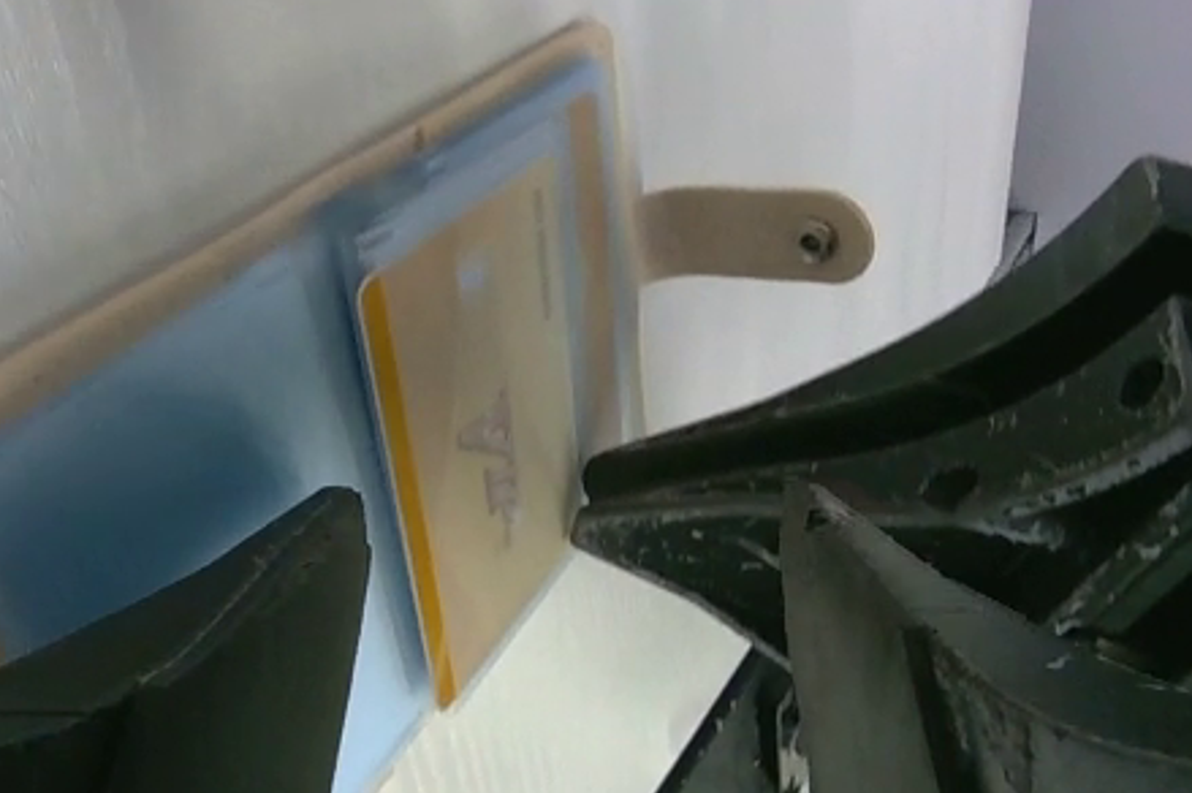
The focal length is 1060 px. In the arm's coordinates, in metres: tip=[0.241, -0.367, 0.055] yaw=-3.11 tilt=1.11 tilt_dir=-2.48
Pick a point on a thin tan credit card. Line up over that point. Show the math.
Thin tan credit card: at (468, 335)
Where the gripper would land: (392, 466)
Gap right in the image ≈ 0.021 m
Gap up in the image ≈ 0.016 m
Image right, in the arm's axes = (cos(yaw), sin(yaw)) = (cos(-3.11), sin(-3.11)) = (-1.000, -0.032)
Image up, in the arm's axes = (-sin(yaw), cos(yaw)) = (0.032, -1.000)
Move = gap right × image right + gap up × image up = 0.021 × (-1.000, -0.032) + 0.016 × (0.032, -1.000) = (-0.020, -0.017) m
Goal = tip + move = (0.241, -0.367) + (-0.020, -0.017) = (0.221, -0.384) m
Length of the move = √((-0.020)² + (-0.017)²) = 0.026 m
Lined up before moving (within 0.02 m)? 0.026 ≥ 0.02, so no
